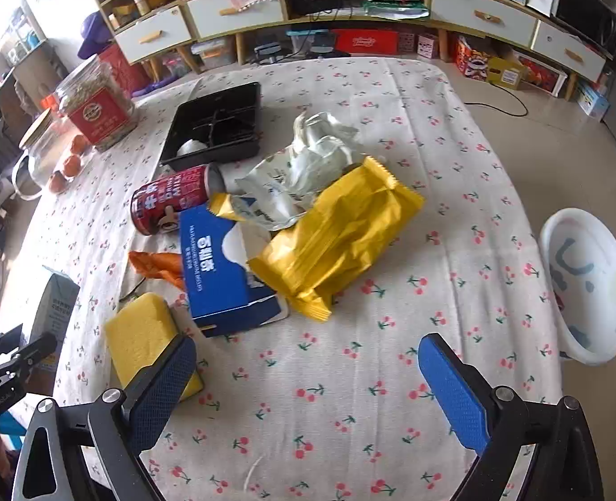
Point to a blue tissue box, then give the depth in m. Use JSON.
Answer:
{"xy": [221, 270], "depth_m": 0.195}

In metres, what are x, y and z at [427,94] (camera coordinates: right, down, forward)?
(0.158, -0.209, 0.300)

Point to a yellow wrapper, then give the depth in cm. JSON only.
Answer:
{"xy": [342, 235], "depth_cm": 19.1}

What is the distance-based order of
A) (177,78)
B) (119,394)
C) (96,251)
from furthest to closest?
(177,78)
(96,251)
(119,394)

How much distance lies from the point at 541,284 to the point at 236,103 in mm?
396

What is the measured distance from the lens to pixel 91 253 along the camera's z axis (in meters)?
0.253

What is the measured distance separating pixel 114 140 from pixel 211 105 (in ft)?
0.624

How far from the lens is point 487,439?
0.049 m

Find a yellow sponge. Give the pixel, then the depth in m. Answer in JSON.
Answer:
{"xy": [144, 339], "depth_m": 0.174}

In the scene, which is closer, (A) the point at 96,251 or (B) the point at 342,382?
(B) the point at 342,382

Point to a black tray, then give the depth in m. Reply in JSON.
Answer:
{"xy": [216, 127], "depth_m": 0.280}

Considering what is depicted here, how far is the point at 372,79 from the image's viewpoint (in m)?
0.318

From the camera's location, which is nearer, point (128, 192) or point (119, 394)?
point (119, 394)

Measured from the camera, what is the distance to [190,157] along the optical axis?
0.834 ft

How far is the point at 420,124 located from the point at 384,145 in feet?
0.197

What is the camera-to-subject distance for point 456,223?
0.707 feet

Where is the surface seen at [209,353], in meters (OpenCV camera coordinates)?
(-0.077, 0.080, 0.196)

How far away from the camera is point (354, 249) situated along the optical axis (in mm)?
195

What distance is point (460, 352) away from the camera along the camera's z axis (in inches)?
6.68

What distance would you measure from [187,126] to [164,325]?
0.252 m

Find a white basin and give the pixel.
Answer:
(588, 284)

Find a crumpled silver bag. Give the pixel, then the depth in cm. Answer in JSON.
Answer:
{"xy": [306, 167], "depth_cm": 19.4}

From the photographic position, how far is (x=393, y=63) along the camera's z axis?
335mm
